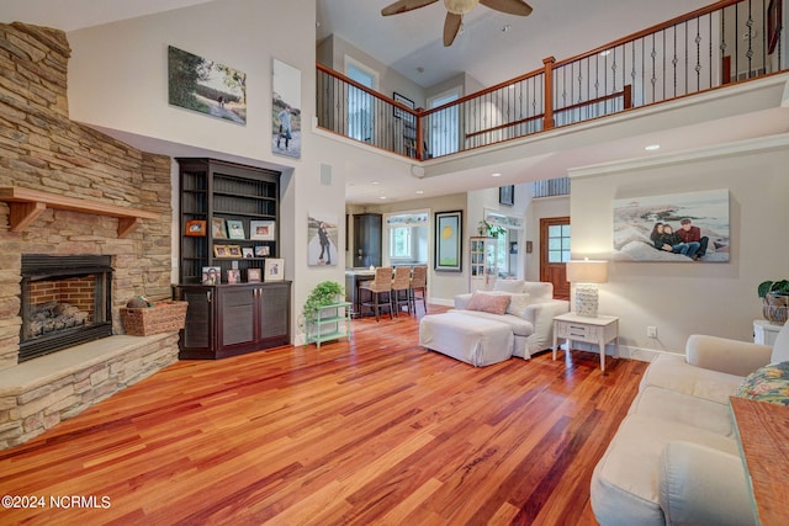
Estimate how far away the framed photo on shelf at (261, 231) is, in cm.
464.8
